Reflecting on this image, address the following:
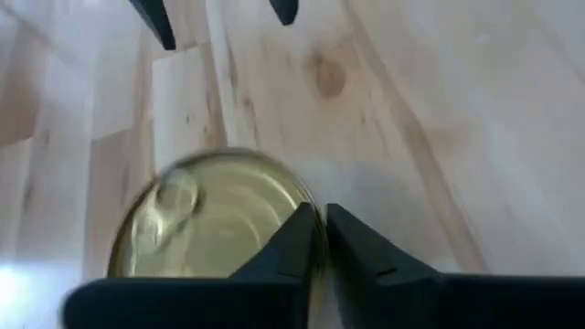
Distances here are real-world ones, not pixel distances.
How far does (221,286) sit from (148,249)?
9.4 cm

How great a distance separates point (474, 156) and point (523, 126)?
2.4cm

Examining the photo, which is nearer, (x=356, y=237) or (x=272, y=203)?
(x=356, y=237)

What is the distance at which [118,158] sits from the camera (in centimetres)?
14.8

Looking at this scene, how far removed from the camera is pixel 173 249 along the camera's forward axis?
11.2 centimetres

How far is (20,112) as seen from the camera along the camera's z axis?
17.0 cm

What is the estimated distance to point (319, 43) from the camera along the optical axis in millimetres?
149

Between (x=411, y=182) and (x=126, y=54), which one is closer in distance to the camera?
(x=411, y=182)

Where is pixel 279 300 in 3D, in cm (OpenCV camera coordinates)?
(-0.2, 1.6, 3.5)

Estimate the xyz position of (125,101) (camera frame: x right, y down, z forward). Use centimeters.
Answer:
(-9.1, -3.5, 15.9)

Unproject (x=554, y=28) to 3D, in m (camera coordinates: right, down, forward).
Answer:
(0.115, -0.061, 0.129)

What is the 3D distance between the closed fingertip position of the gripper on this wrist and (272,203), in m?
0.019

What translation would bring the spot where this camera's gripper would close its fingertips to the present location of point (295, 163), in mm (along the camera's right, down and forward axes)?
(-10, -21, 21)

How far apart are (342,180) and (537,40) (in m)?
0.106

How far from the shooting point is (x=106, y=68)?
16.9 centimetres

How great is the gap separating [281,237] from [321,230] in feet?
0.087

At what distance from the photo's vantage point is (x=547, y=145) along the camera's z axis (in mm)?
115

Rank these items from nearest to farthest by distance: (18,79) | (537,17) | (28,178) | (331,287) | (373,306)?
(373,306) < (331,287) < (537,17) < (28,178) < (18,79)

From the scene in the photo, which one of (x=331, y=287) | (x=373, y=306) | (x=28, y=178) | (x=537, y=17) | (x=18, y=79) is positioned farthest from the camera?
(x=18, y=79)

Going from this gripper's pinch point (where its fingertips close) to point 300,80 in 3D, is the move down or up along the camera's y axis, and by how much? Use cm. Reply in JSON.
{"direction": "up", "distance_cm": 6.1}

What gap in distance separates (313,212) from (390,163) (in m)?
0.046

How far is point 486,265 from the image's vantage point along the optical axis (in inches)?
4.17

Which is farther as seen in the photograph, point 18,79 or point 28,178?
point 18,79

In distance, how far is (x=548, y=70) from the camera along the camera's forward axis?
0.124 metres

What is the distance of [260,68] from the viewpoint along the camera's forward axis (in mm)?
150

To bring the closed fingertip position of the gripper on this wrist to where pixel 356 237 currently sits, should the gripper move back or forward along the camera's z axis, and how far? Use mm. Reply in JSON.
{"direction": "back", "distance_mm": 33}

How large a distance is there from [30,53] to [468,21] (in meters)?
0.253
